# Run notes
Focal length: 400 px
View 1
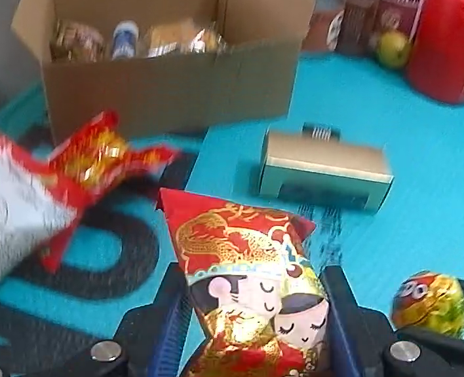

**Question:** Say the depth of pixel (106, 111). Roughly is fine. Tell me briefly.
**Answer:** 13 in, roughly.

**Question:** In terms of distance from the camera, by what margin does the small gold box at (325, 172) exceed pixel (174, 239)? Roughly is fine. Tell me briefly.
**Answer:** 7 in, approximately.

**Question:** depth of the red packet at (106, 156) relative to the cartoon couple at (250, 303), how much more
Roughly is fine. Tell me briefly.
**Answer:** 8 in.

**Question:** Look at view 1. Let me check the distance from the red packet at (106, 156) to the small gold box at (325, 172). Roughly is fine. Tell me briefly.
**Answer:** Roughly 6 in.

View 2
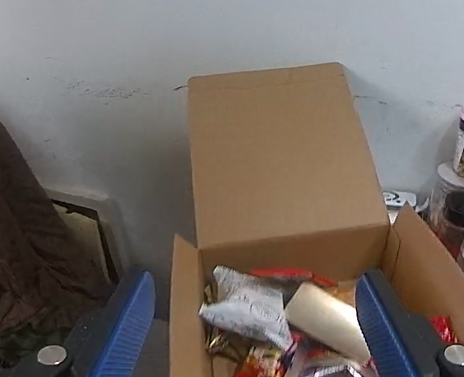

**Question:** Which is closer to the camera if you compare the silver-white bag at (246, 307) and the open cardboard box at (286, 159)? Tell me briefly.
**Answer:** That's the silver-white bag.

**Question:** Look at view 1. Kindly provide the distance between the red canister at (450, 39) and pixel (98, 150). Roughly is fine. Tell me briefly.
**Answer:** About 16 in apart.

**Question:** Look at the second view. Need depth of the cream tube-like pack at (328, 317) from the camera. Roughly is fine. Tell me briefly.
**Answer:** It's roughly 14 in from the lens.

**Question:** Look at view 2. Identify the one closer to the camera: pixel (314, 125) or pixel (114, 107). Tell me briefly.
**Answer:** Pixel (314, 125) sits closer.

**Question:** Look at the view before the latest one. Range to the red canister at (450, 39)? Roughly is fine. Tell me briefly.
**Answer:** I'd estimate 16 in.

